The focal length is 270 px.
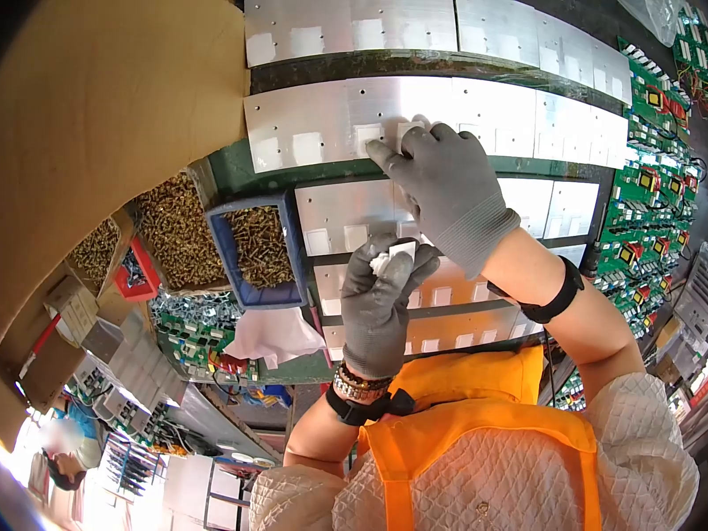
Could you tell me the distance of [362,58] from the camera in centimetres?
22.6

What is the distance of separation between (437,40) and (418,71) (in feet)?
0.145

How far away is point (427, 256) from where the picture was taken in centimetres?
27.5

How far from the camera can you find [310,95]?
228 mm

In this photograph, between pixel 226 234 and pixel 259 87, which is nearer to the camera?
pixel 259 87

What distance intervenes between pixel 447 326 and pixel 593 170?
0.353m

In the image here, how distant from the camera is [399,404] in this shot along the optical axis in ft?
0.987

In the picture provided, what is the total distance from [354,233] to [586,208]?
0.344 metres

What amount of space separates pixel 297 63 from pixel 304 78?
0.020m

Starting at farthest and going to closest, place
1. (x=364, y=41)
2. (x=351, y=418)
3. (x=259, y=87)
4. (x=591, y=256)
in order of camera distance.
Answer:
(x=591, y=256), (x=351, y=418), (x=259, y=87), (x=364, y=41)

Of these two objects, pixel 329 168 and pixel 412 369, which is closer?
pixel 329 168

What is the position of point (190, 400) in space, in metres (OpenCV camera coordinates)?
(-0.492, 0.406, 0.631)

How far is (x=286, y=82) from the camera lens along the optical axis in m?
0.237

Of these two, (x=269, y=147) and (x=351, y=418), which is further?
(x=351, y=418)

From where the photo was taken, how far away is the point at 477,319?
0.394 metres

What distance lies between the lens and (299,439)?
1.017 ft

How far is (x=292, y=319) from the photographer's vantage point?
0.419m

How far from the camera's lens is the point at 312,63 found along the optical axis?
22.8 centimetres

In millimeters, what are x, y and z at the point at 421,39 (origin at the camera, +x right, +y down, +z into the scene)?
(64, -224, 194)

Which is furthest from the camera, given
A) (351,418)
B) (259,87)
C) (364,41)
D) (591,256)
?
(591,256)

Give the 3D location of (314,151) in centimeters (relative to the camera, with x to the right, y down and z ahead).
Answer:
(-4.2, -11.5, 25.7)

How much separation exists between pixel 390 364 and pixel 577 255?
1.125 feet

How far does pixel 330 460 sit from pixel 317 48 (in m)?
0.490
